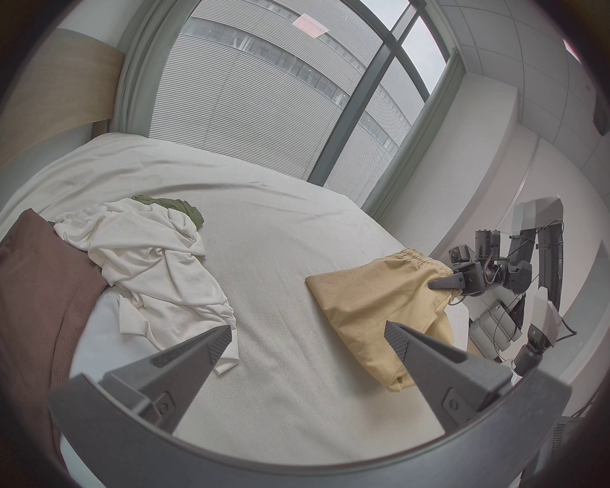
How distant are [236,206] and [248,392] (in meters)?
0.433

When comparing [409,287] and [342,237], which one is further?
[342,237]

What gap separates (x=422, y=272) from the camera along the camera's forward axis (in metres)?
0.241

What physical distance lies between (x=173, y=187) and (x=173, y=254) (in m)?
0.296

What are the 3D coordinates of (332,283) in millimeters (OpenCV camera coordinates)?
(56, 78, 320)

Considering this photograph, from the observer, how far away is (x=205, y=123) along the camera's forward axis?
0.814m

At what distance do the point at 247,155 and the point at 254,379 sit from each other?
129.5cm

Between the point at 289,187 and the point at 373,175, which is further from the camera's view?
the point at 373,175

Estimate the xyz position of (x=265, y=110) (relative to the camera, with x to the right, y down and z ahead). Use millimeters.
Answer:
(-276, -943, 935)

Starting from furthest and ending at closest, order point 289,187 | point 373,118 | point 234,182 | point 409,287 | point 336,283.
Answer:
point 373,118 > point 289,187 > point 234,182 > point 336,283 > point 409,287

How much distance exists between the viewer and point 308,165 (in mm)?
1392

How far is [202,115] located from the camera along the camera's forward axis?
2.533 ft

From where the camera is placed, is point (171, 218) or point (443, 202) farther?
point (443, 202)

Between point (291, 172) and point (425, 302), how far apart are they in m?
1.388

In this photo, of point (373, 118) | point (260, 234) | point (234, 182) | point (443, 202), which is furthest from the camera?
point (443, 202)

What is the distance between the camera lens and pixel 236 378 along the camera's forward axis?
0.491 feet

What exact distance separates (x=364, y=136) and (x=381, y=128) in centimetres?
22.6

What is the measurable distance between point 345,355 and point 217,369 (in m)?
0.197

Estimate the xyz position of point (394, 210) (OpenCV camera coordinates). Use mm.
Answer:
(1122, -432, 1876)

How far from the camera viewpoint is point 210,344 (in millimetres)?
67

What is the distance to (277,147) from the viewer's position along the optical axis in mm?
1157

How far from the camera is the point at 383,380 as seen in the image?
0.554 feet

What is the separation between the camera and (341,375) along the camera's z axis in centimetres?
20.7
